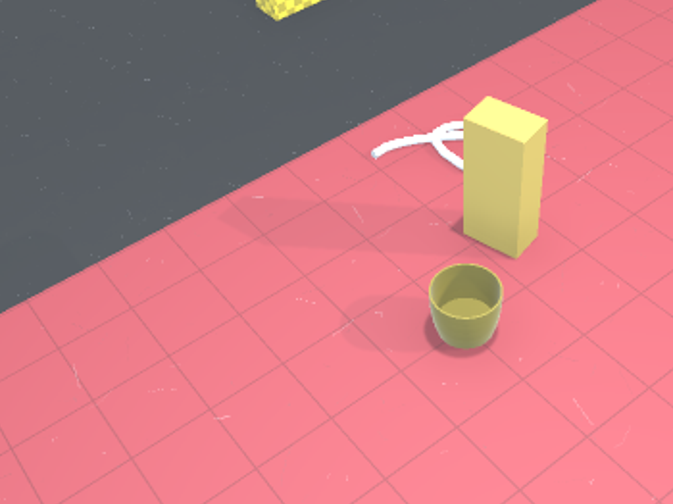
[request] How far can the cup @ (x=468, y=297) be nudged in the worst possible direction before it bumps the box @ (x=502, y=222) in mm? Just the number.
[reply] 45
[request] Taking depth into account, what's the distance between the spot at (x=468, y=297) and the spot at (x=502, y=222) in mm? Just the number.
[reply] 56
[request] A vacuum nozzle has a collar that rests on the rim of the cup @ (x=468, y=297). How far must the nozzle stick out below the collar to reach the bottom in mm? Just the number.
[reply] 28
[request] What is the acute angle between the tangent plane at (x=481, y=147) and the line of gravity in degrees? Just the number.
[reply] 0
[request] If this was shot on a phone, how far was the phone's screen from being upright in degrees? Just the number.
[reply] 46
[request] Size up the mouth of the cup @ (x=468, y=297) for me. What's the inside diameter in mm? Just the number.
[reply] 43
